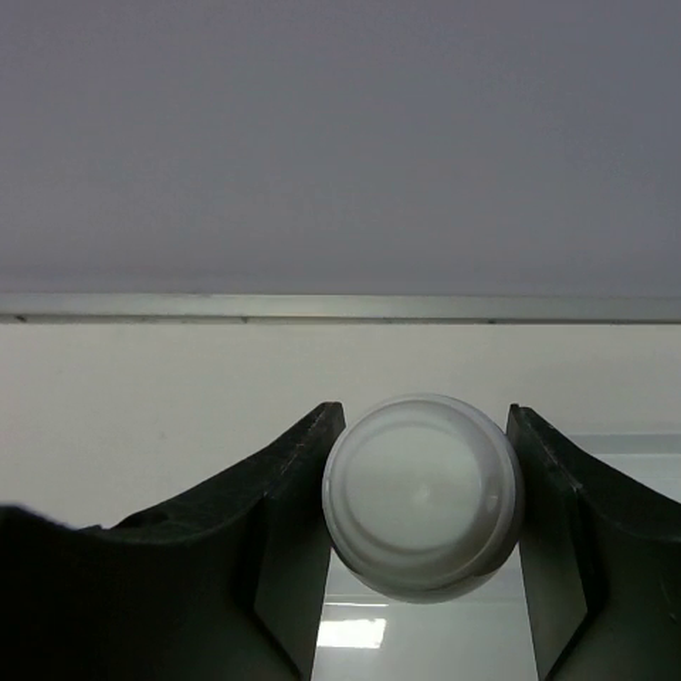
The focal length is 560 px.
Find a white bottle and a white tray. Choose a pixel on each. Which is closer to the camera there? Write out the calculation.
White bottle: pixel (423, 494), depth ≈ 9.6 cm
White tray: pixel (656, 461), depth ≈ 37.7 cm
Depths: 9.6 < 37.7
Closer: white bottle
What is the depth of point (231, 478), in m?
0.09
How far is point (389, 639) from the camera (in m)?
0.33
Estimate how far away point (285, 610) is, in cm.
9.1
